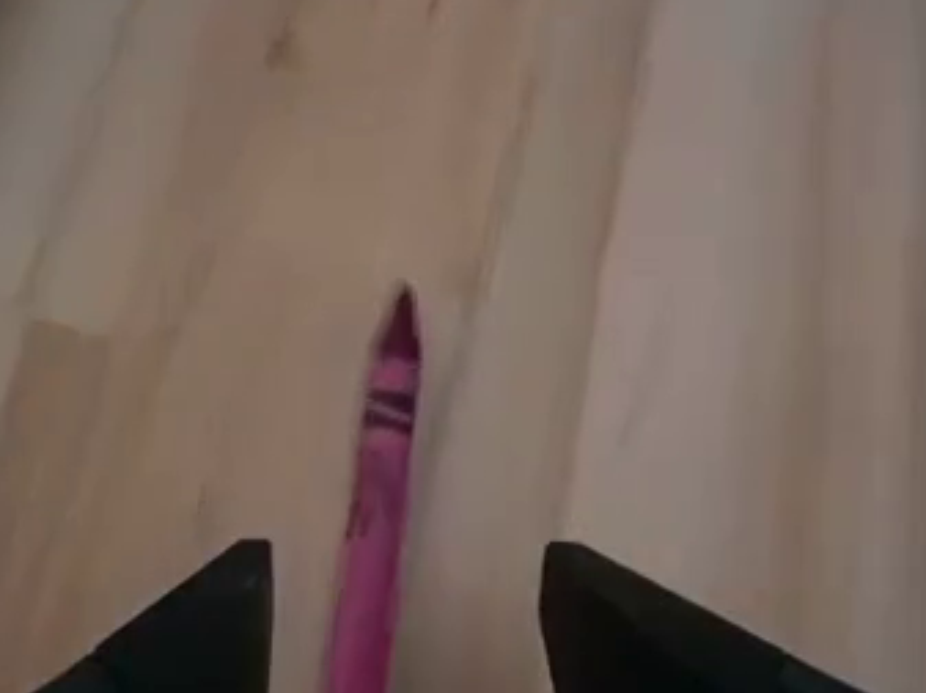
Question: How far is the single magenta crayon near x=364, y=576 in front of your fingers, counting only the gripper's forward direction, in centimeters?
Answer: 2.1

